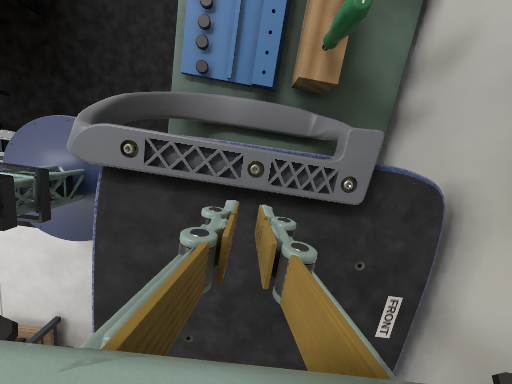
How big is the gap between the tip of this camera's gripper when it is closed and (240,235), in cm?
8.7

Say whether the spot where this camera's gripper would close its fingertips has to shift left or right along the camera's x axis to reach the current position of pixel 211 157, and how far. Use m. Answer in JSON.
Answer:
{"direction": "left", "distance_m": 0.041}

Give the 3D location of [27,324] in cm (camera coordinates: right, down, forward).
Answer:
(-132.7, 76.9, 123.5)

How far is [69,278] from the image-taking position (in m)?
1.183

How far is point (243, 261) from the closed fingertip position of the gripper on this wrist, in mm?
110

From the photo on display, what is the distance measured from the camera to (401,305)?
309mm

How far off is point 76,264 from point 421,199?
1.544 meters

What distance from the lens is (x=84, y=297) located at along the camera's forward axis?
1.210 metres

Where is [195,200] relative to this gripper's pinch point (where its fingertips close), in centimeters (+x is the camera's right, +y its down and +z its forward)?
(-6.8, -2.0, 7.0)

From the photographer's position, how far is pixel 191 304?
0.331 ft

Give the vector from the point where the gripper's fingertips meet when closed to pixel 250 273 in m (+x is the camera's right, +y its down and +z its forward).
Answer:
(0.001, 0.080, 0.094)

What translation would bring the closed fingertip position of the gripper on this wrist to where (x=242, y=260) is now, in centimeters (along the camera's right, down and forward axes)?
(-1.0, 6.1, 8.9)

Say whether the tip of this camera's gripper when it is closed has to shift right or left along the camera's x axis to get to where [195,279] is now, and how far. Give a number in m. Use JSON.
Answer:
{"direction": "left", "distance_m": 0.020}

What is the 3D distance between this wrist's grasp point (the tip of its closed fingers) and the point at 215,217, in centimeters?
4.5

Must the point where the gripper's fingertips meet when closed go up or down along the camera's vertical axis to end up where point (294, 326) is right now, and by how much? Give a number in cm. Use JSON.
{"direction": "down", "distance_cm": 3.4}

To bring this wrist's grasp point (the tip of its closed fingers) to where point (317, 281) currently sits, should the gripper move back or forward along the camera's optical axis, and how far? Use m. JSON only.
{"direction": "back", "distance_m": 0.103}

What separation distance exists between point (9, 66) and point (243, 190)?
55.59 inches

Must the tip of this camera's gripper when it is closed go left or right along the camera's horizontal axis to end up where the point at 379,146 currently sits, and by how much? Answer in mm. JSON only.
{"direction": "right", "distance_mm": 148}

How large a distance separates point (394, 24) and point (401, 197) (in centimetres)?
37.5

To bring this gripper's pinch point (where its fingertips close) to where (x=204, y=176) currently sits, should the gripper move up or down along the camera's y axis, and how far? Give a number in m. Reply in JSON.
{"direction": "up", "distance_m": 0.049}
